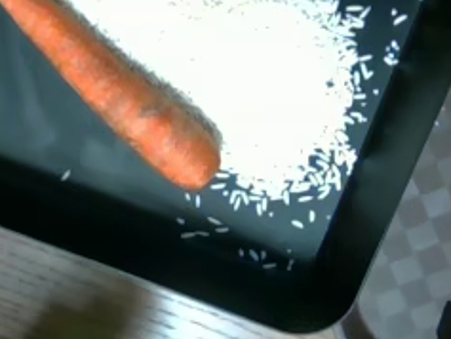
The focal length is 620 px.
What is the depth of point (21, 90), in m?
0.295
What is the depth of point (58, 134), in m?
0.297
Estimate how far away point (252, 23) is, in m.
0.280
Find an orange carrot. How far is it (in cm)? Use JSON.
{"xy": [151, 120], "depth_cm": 26.7}
